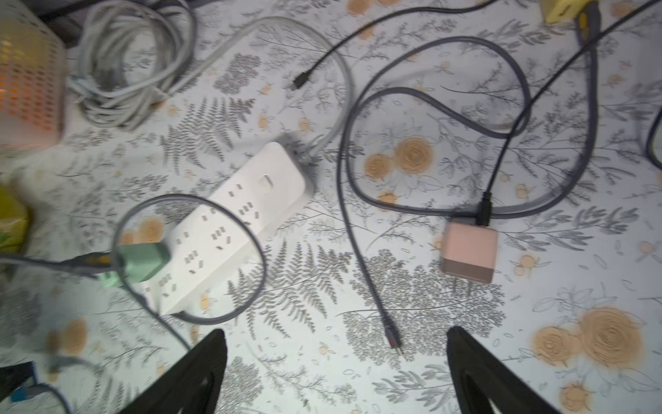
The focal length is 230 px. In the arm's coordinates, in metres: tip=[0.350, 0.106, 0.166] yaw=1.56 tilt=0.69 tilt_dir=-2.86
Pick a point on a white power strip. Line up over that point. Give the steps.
White power strip: pixel (267, 190)
Going straight down, the gripper lands at: (369, 290)
Offset right in the picture ≈ -0.107 m
Offset up in the picture ≈ 0.100 m
Picture right, in the arm's axes = (cos(yaw), sin(yaw)) = (cos(1.56), sin(1.56)) = (0.011, 1.000)
Picture up, in the arm's axes = (-sin(yaw), cos(yaw)) = (-1.000, 0.011)
Move = offset right × picture right + offset up × picture up = -0.107 × (0.011, 1.000) + 0.100 × (-1.000, 0.011) = (-0.101, -0.106) m
Goal = tip + move = (0.350, 0.106) + (-0.101, -0.106) = (0.249, 0.000) m
Distance to move = √((-0.101)² + (-0.106)²) = 0.146 m
Already lined up (within 0.02 m)? 0.146 ≥ 0.02, so no
